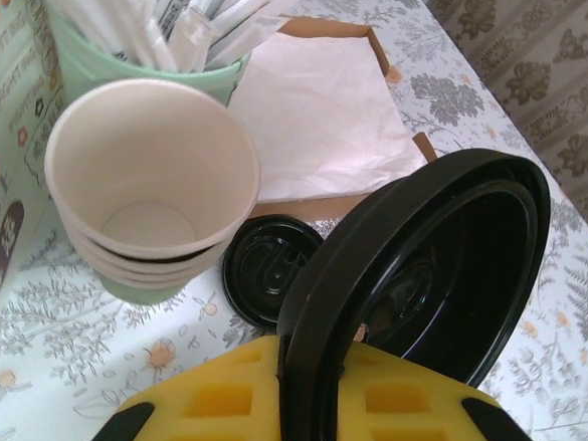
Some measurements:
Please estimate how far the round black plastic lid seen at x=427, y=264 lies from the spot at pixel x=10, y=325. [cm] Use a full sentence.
The round black plastic lid seen at x=427, y=264 and the spot at pixel x=10, y=325 sit about 26.7 cm from each other.
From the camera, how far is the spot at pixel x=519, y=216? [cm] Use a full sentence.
The spot at pixel x=519, y=216 sits 10.8 cm from the camera.
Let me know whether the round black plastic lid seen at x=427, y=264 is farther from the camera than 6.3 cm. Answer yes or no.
Yes.
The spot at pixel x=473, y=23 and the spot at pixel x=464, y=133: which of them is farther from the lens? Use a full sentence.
In terms of distance to the camera, between the spot at pixel x=473, y=23 and the spot at pixel x=464, y=133 the larger belongs to the spot at pixel x=473, y=23.
